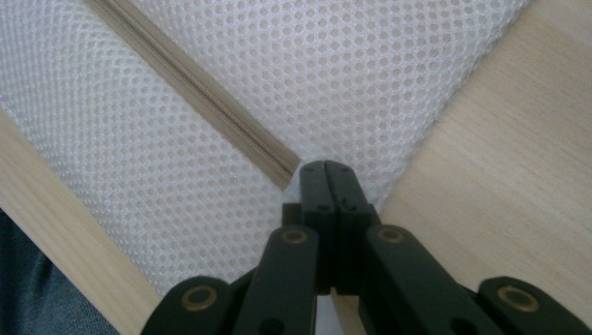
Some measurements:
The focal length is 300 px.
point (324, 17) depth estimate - 3.7 in
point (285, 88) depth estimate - 3.7 in
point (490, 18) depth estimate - 3.6 in
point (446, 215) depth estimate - 4.0 in
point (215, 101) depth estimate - 3.9 in
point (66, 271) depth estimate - 5.0 in
